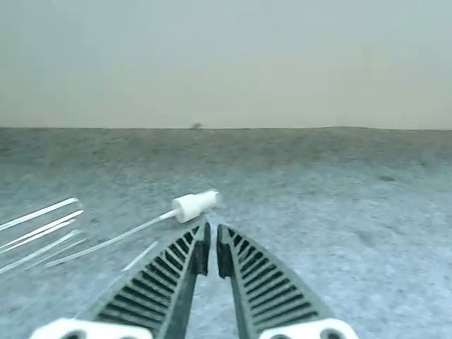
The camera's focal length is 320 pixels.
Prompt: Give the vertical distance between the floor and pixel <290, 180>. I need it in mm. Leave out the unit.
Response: 0

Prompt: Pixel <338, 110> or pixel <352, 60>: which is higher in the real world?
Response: pixel <352, 60>

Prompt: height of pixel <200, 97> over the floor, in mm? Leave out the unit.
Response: 42

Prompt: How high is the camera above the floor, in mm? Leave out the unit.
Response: 204

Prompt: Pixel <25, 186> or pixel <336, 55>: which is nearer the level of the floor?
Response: pixel <25, 186>

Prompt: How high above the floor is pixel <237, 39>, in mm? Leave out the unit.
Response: 117

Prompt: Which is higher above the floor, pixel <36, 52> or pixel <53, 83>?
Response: pixel <36, 52>

